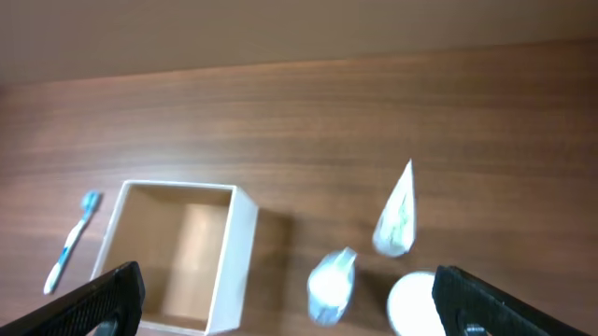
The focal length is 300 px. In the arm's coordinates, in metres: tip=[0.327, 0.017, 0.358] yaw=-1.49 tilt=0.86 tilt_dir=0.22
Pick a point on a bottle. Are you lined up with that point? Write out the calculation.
Bottle: at (329, 279)
Going straight down, the gripper lands at: (333, 294)
Gap right in the image ≈ -0.003 m
Gap up in the image ≈ 0.013 m
Image right, in the arm's axes = (cos(yaw), sin(yaw)) = (cos(-1.49), sin(-1.49)) = (0.081, -0.997)
Image up, in the arm's axes = (-sin(yaw), cos(yaw)) = (0.997, 0.081)
Move = gap right × image right + gap up × image up = -0.003 × (0.081, -0.997) + 0.013 × (0.997, 0.081) = (0.013, 0.004) m
New position = tip + move = (0.327, 0.017) + (0.013, 0.004) = (0.340, 0.021) m
Distance to move = √(0.013² + 0.004²) = 0.014 m
Lined up (within 0.02 m)? 0.014 < 0.02, so yes
